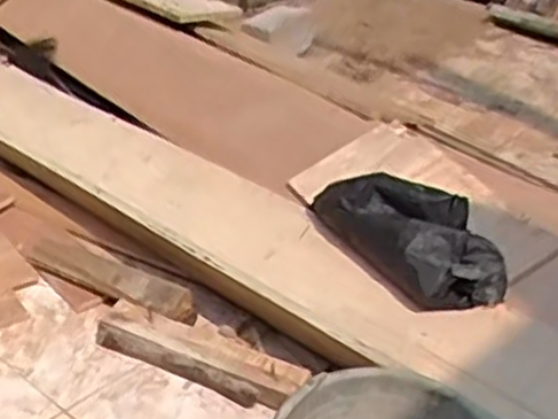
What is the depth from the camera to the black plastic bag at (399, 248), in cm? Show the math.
Opposite edges: (351, 177), (499, 303)
Real size across the line of sight ≈ 29.0 cm
Size in the image = √((499 - 351)² + (303 - 177)²) = 194 px
Focal length ≈ 850 px
Distance from the camera = focal length · real size / size in the image = 850 · 29.0 / 194 = 127.1 cm
